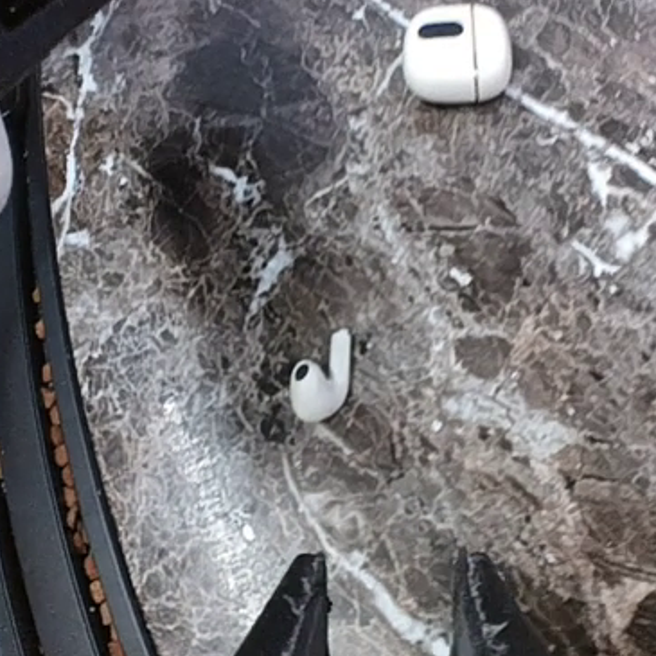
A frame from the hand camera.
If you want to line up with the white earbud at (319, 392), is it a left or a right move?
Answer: Left.
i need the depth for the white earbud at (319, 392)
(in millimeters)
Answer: 173 millimetres.
